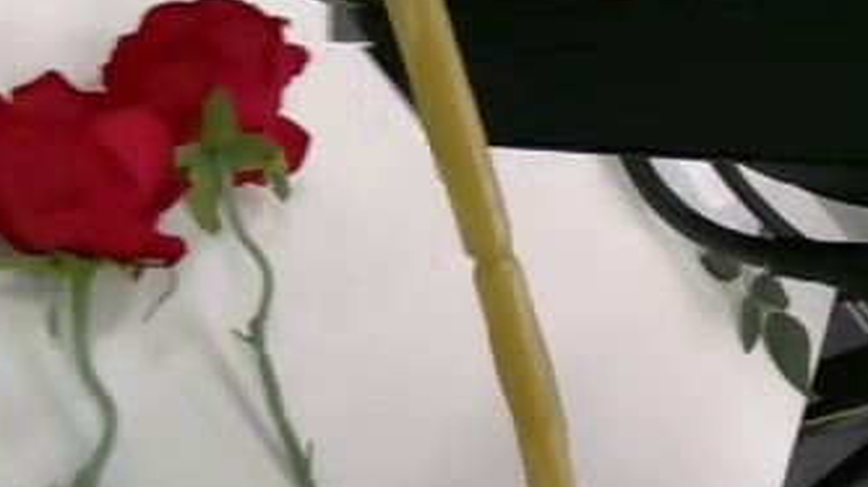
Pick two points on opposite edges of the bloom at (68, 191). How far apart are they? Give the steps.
Actual span ≈ 5.8 cm
Endpoints: (48, 252), (101, 97)
Span in the image = √((101 - 48)² + (252 - 97)²) = 164 px
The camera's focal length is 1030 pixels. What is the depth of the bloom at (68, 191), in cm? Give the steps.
Depth = focal length · actual span / span in the image = 1030 · 5.8 / 164 = 36.4 cm
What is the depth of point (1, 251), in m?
0.38
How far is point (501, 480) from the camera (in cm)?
52.8
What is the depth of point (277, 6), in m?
0.56
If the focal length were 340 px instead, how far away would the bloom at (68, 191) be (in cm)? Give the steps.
Depth = focal length · actual span / span in the image = 340 · 5.8 / 164 = 12.0 cm
